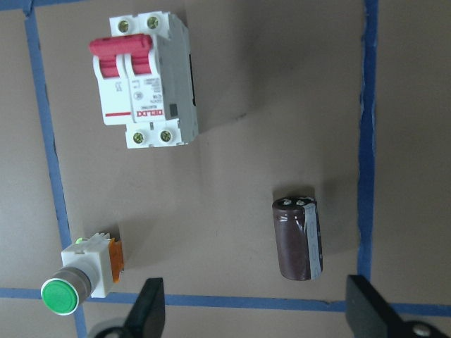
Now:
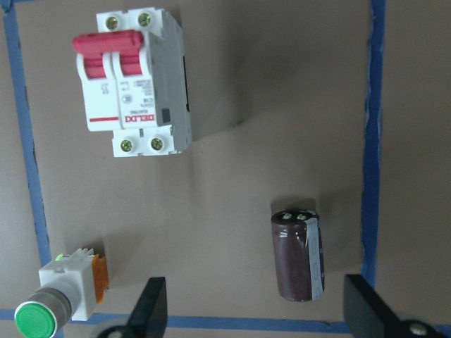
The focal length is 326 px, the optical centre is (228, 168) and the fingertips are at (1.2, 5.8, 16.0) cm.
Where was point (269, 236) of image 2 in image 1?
[271, 221]
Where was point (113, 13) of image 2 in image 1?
[124, 17]
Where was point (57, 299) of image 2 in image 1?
[78, 277]
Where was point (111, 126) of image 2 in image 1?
[124, 120]
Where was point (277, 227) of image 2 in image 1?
[278, 212]
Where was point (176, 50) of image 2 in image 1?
[182, 49]
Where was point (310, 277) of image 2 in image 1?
[309, 258]
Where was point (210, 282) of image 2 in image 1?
[217, 264]
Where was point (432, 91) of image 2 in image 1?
[423, 84]
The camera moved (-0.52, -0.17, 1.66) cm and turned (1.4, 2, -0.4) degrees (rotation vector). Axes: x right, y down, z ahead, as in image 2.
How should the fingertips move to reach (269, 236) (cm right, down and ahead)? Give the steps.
In image 1: (271, 221)
Lens distortion: small
Corrected for the turn = (271, 221) rotated by (-1.4, -2, 0.4) degrees = (259, 229)
Disparity in x = 259 - 269 = -10 px
Pixels from centre = 259 - 228 = 31 px
Depth = (focal length * move right - pixels from centre * move ahead) / disparity = (326 * (-0.52) - 31 * 1.66) / (-10) = (-169.52 - 51.46) / (-10) = -220.98 / (-10) = 22.1 cm
Right of the camera = (x - centre x) * depth / focal length = (269 - 228) * 22.1 / 326 = 2.8 cm
Down from the camera = (y - centre y) * depth / focal length = (236 - 168) * 22.1 / 326 = 4.6 cm
From the fingertips = (right, down, depth) - fingertips = (2.8, 4.6, 22.1) - (1.2, 5.8, 16.0) = (1.6, -1.2, 6.1) cm
Is that point where the fingertips would close? no
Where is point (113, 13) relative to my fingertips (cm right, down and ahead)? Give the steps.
In image 1: (124, 17)
Lens distortion: small
Corrected for the turn = (124, 17) rotated by (-1.4, -2, 0.4) degrees = (114, 24)
Disparity in y = 24 - 13 = 11 px
Pixels from centre = 24 - 168 = -144 px
Depth = (focal length * move down - pixels from centre * move ahead) / disparity = (326 * (-0.17) - (-144) * 1.66) / 11 = (-55.42 - (-239.04)) / 11 = 183.62 / 11 = 16.7 cm
Right of the camera = (x - centre x) * depth / focal length = (113 - 228) * 16.7 / 326 = -5.9 cm
Down from the camera = (y - centre y) * depth / focal length = (13 - 168) * 16.7 / 326 = -7.9 cm
From the fingertips = (right, down, depth) - fingertips = (-5.9, -7.9, 16.7) - (1.2, 5.8, 16.0) = (-7.1, -13.7, 0.7) cm
Is that point where the fingertips would close? no
